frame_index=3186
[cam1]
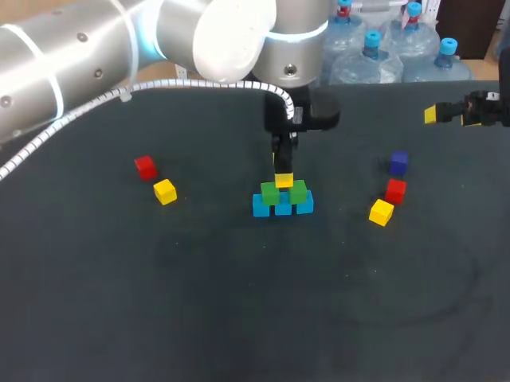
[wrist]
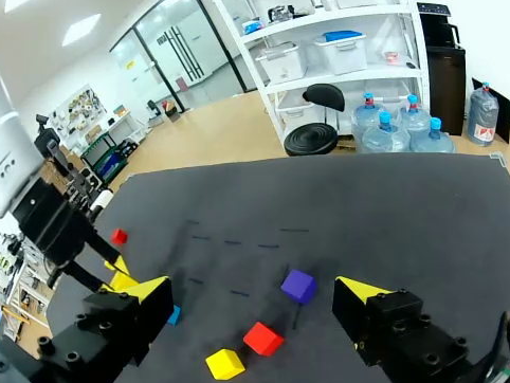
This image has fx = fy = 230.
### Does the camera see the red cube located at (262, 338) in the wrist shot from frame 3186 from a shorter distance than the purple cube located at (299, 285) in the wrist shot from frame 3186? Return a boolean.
True

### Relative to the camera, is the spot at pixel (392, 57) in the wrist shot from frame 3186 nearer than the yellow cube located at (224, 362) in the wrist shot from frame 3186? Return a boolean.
False

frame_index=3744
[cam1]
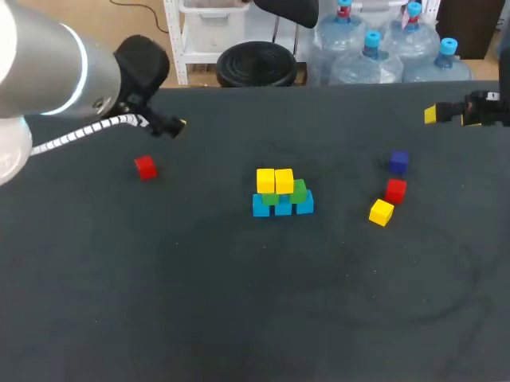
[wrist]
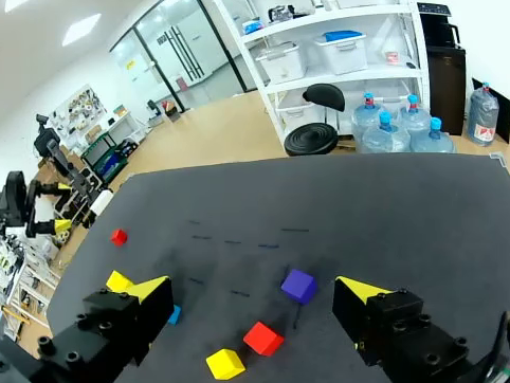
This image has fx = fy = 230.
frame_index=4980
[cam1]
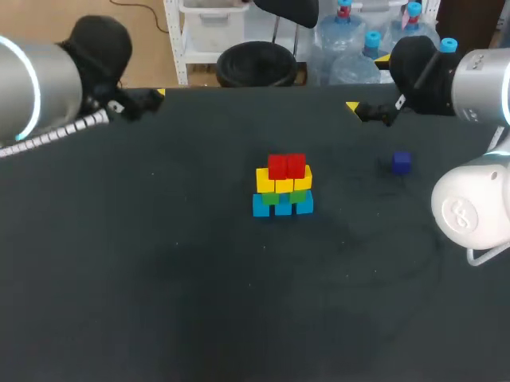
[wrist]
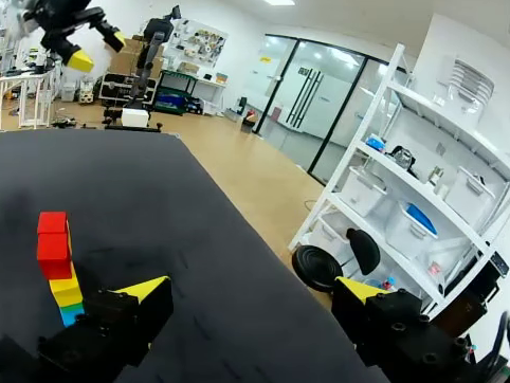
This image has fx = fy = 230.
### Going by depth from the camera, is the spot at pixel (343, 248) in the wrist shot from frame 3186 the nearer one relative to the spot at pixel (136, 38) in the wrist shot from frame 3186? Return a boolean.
True

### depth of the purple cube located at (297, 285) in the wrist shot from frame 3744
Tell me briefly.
0.24m or so.

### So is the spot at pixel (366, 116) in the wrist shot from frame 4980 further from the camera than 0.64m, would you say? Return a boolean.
True

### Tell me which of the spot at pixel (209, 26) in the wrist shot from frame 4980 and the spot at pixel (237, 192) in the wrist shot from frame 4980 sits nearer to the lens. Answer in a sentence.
I'd say the spot at pixel (237, 192) in the wrist shot from frame 4980.

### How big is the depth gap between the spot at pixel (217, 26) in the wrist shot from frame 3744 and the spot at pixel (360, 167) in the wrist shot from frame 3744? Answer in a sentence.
The gap is 2.37m.

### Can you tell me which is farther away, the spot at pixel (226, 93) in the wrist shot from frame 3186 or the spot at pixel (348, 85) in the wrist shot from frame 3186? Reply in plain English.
Probably the spot at pixel (226, 93) in the wrist shot from frame 3186.

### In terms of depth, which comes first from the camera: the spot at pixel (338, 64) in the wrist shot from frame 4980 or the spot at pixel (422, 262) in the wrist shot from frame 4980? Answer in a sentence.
The closer one is the spot at pixel (422, 262) in the wrist shot from frame 4980.

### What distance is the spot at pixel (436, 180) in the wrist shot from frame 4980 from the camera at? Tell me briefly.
Somewhere near 1.04m.

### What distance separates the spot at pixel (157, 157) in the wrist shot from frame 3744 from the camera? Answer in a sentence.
It's 3.11m away.

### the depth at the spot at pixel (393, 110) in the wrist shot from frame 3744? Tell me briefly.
About 1.07m from the camera.

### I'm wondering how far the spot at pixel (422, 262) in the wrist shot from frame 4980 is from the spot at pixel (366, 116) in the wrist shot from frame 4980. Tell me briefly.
Just about 1.06m.

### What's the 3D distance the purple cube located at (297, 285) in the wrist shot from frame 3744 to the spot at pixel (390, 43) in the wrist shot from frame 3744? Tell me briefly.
About 1.84m.

